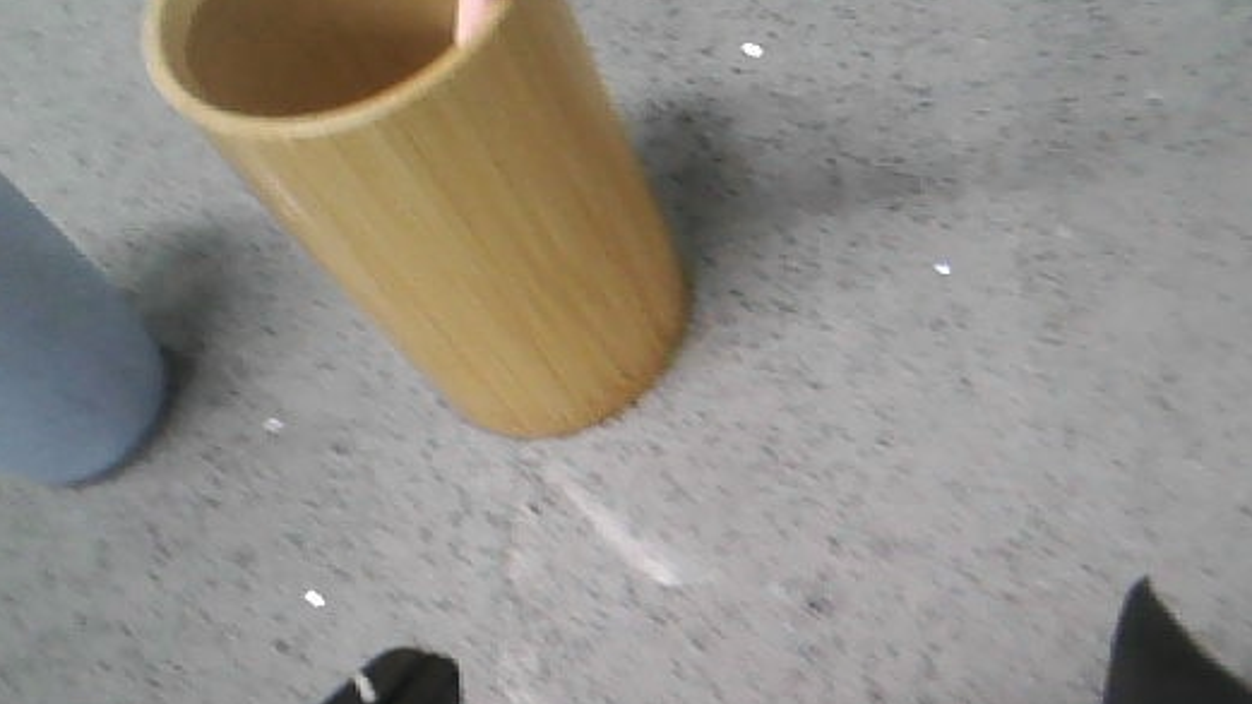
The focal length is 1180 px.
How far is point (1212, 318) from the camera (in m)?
0.31
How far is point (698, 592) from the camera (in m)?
0.30
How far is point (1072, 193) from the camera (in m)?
0.34
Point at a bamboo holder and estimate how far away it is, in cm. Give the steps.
Location: (462, 181)
Edges: (313, 255), (572, 18)
Size in the image = sqrt((572 - 313)^2 + (255 - 18)^2) = 351 px
Physical size ≈ 7.6 cm
Distance = focal length * physical size / size in the image = 1180 * 7.6 / 351 = 25.5 cm
